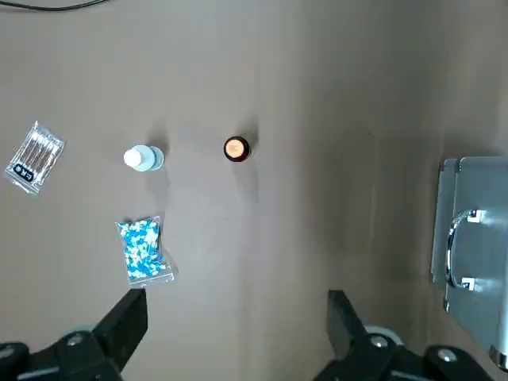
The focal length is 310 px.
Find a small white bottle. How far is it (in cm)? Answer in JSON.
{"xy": [141, 158], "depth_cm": 51.6}
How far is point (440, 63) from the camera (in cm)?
57.2
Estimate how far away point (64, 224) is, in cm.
61.9
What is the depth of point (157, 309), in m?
0.634
